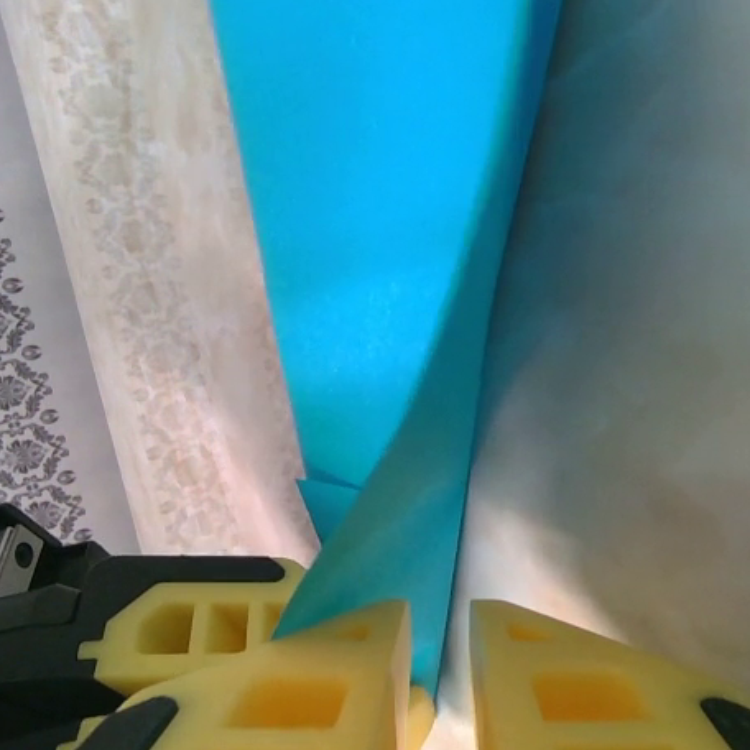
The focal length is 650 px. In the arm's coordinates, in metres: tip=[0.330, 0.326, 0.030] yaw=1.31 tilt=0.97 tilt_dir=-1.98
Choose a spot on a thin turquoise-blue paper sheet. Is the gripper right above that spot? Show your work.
Thin turquoise-blue paper sheet: pixel (384, 99)
Where the gripper would land: (543, 580)
Gap right in the image ≈ -0.035 m
Gap up in the image ≈ 0.073 m
Image right, in the arm's axes = (cos(yaw), sin(yaw)) = (cos(1.31), sin(1.31)) = (0.258, 0.966)
Image up, in the arm's axes = (-sin(yaw), cos(yaw)) = (-0.966, 0.258)
Move = gap right × image right + gap up × image up = -0.035 × (0.258, 0.966) + 0.073 × (-0.966, 0.258) = (-0.080, -0.015) m
Goal = tip + move = (0.330, 0.326) + (-0.080, -0.015) = (0.250, 0.311) m
Length of the move = √((-0.080)² + (-0.015)²) = 0.081 m
Lined up (within 0.02 m)? 0.081 ≥ 0.02, so no
